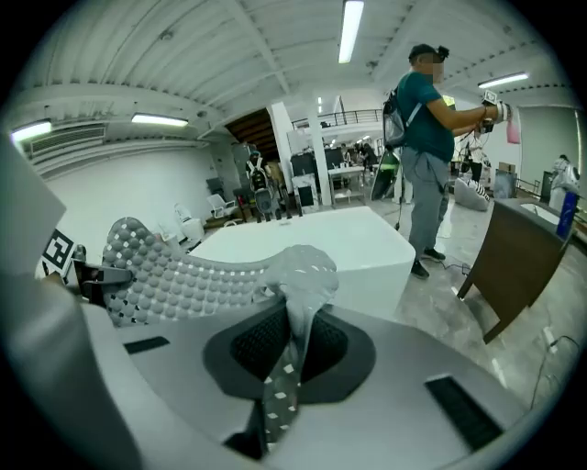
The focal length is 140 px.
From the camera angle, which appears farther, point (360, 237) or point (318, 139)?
point (318, 139)

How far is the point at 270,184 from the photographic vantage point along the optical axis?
8.283ft

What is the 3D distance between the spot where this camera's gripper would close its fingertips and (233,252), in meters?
0.839

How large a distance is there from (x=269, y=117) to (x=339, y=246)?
425.5cm

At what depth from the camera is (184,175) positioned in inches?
127.55

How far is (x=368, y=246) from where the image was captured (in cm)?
62.4

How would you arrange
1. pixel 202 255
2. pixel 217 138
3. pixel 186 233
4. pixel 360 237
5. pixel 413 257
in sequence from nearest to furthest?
pixel 413 257 → pixel 360 237 → pixel 202 255 → pixel 186 233 → pixel 217 138

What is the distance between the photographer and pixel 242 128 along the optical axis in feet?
11.035

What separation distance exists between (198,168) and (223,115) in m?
1.909

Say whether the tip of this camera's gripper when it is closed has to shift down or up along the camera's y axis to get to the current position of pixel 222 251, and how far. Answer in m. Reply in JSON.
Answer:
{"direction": "down", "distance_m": 0.072}

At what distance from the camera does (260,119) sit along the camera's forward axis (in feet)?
10.543

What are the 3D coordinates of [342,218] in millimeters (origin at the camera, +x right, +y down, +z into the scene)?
(354, -114, 1003)

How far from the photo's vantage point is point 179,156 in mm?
2985

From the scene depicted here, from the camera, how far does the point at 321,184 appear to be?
10.254 feet

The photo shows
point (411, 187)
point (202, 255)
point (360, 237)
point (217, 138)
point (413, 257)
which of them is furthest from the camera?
point (217, 138)

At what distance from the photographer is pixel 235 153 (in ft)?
10.999

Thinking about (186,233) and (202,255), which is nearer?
(202,255)

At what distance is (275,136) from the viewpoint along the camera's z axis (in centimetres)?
298.6

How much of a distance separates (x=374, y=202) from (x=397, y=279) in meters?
2.842

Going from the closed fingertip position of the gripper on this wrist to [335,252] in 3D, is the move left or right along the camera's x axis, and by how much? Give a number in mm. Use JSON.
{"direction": "right", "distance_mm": 199}

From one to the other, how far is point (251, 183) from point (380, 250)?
8.030 feet

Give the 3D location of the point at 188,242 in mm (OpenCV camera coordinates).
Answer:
(-2693, 242, 2989)

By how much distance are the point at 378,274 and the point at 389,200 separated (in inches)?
120.77

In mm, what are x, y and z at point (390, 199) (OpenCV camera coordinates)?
(2247, -795, 2859)

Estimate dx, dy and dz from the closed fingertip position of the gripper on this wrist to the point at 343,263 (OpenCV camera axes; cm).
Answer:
(21.1, 7.7, 45.5)

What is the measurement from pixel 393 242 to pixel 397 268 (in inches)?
5.83
